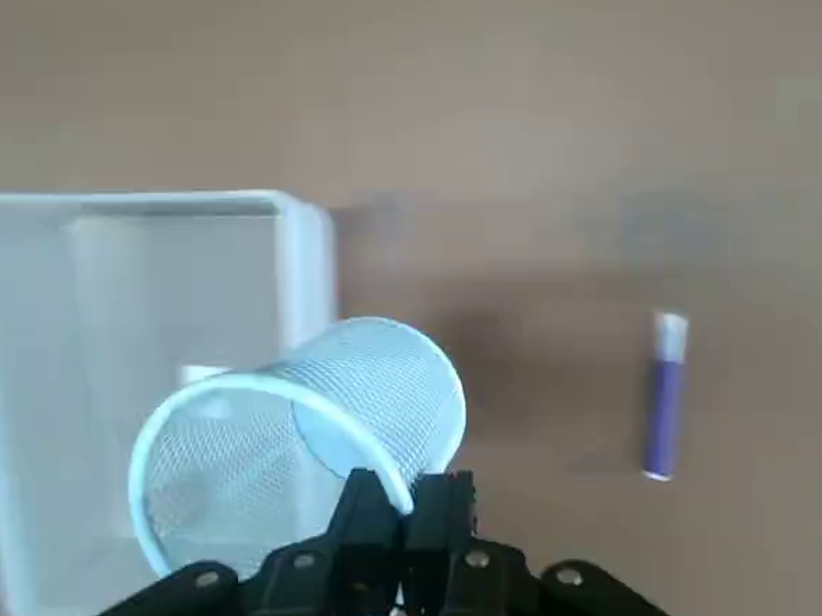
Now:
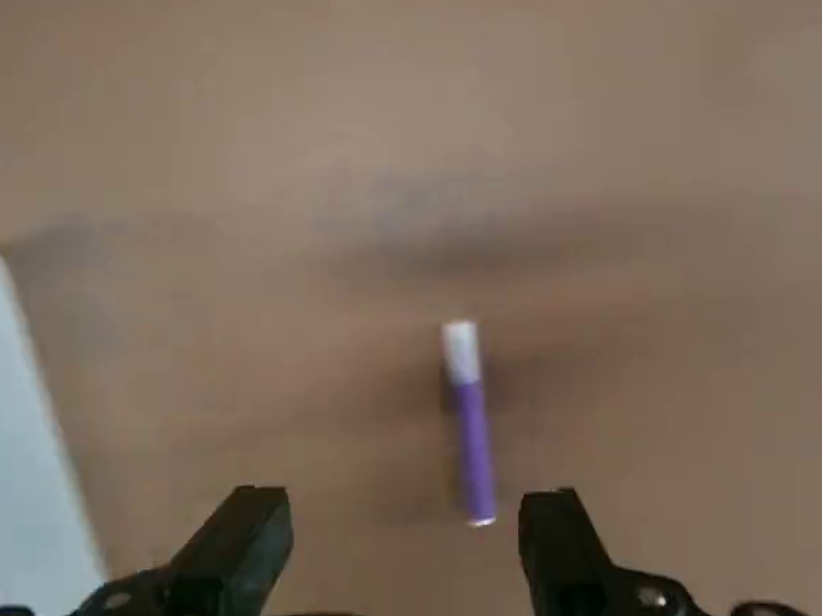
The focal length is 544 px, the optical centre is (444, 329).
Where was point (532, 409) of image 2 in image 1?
[716, 392]
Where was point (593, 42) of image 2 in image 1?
[817, 115]
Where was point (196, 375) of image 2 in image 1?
[456, 331]
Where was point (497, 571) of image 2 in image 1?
[661, 522]
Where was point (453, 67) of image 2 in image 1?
[704, 123]
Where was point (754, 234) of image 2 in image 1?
out of view
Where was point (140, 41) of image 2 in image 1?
[473, 78]
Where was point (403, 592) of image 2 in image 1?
[581, 529]
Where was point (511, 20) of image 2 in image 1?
[756, 92]
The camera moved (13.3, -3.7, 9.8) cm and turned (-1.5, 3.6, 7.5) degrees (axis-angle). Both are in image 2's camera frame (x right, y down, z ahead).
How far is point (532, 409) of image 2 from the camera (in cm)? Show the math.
Same point in image 1: (716, 392)
Lens distortion: small
Without the rotation = (716, 392) rotated by (1.5, -3.6, -7.5) degrees = (679, 343)
Parallax in x = 679 - 532 = 147 px
Pixels from centre = 679 - 444 = 235 px
Depth = (focal length · move right - pixels from centre · move ahead) / parallax = (544 · 13.3 - 235 · 9.8) / 147 = (7235.2 - 2303) / 147 = 4932.2 / 147 = 33.6 cm
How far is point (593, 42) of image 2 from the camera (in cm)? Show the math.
Same point in image 1: (817, 115)
Lens distortion: small
Without the rotation = (817, 115) rotated by (1.5, -3.6, -7.5) degrees = (742, 63)
Parallax in x = 742 - 593 = 149 px
Pixels from centre = 742 - 444 = 298 px
Depth = (focal length · move right - pixels from centre · move ahead) / parallax = (544 · 13.3 - 298 · 9.8) / 149 = (7235.2 - 2920.4) / 149 = 4314.8 / 149 = 29.0 cm
